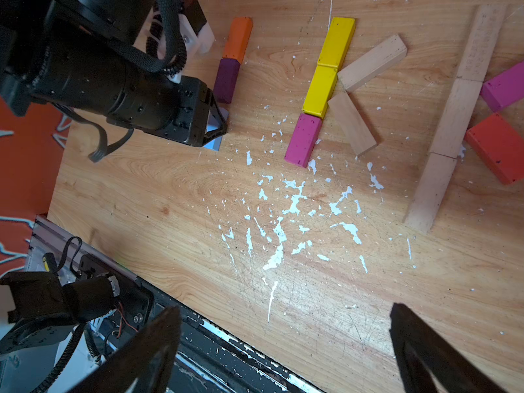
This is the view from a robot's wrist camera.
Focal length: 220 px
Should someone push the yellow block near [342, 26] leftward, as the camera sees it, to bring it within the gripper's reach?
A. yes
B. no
A
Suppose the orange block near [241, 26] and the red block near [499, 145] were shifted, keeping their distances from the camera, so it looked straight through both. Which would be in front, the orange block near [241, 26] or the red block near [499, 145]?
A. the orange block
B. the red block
B
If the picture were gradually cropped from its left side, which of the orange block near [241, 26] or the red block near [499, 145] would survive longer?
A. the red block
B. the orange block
A
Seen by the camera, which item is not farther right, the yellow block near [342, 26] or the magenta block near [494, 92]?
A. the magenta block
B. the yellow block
B
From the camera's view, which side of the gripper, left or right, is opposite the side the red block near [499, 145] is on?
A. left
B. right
A
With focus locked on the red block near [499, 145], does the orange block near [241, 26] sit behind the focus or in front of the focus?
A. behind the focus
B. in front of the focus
A
